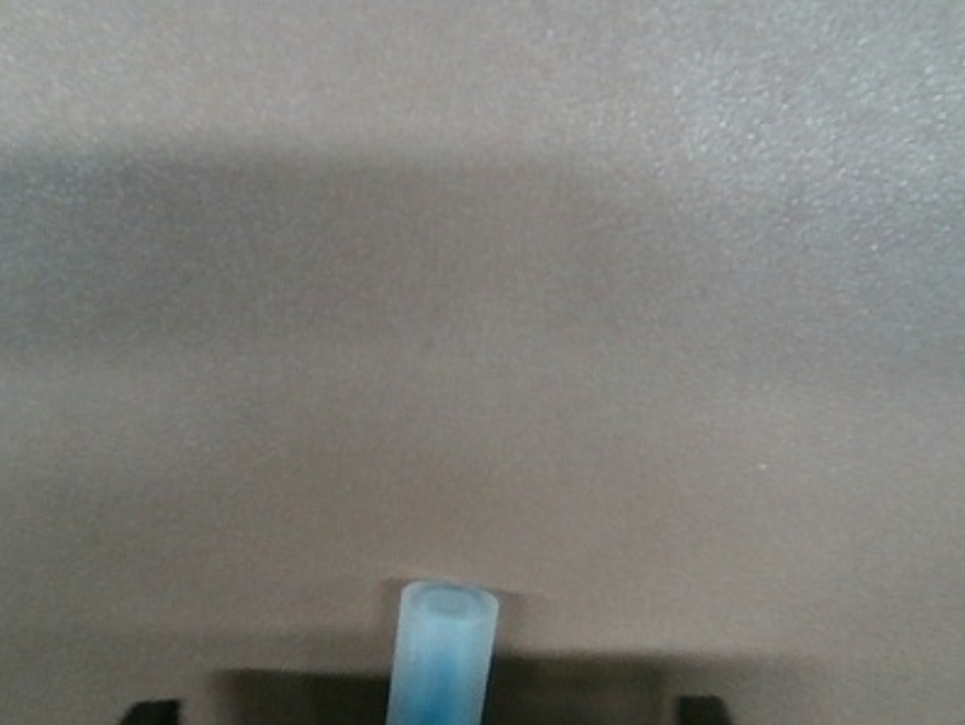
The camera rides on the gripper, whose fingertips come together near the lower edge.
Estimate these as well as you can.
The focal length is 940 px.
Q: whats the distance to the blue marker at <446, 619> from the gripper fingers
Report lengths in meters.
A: Approximately 0.026 meters
